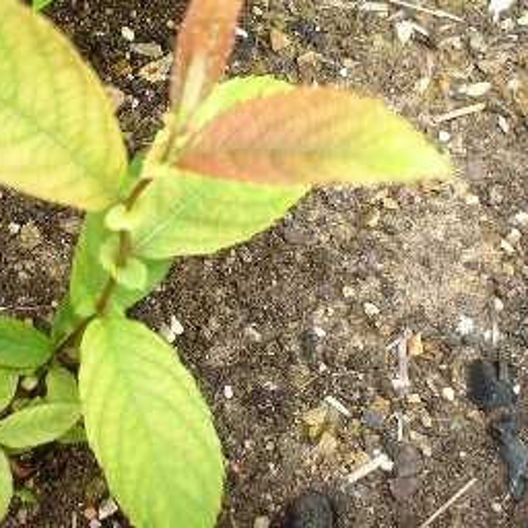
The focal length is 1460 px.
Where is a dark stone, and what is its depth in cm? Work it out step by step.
Pixel: (514, 454)
Edges: (504, 415), (520, 500)
Apparent span = sqrt((520 - 504)**2 + (500 - 415)**2) = 86 px
True span ~ 3.2 cm
Distance from the camera = focal length * true span / apparent span = 1460 * 3.2 / 86 = 54.3 cm
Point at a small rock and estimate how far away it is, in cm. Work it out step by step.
Pixel: (487, 386)
Edges: (473, 361), (500, 407)
Apparent span = sqrt((500 - 473)**2 + (407 - 361)**2) = 53 px
True span ~ 2.0 cm
Distance from the camera = focal length * true span / apparent span = 1460 * 2.0 / 53 = 55.1 cm
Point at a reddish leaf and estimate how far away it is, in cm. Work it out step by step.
Pixel: (310, 143)
Edges: (190, 141), (440, 155)
Apparent span = sqrt((440 - 190)**2 + (155 - 141)**2) = 250 px
True span ~ 5.9 cm
Distance from the camera = focal length * true span / apparent span = 1460 * 5.9 / 250 = 34.5 cm
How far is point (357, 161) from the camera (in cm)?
33.9
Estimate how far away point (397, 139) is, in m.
0.339
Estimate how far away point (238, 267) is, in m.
0.544
